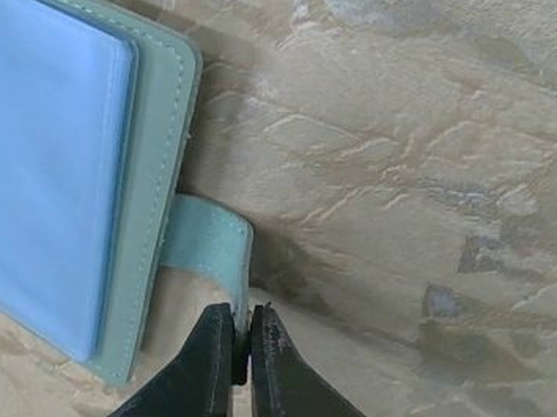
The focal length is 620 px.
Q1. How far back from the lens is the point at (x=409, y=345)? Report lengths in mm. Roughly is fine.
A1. approx. 154 mm

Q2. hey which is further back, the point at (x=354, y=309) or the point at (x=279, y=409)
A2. the point at (x=354, y=309)

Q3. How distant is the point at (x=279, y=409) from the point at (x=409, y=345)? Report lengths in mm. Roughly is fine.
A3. approx. 77 mm

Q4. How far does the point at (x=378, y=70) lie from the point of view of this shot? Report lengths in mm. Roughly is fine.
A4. approx. 131 mm

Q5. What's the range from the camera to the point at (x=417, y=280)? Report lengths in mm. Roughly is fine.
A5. approx. 147 mm

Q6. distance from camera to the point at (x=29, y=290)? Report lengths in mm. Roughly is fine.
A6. approx. 166 mm

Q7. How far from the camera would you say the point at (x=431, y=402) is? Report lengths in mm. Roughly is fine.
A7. approx. 158 mm

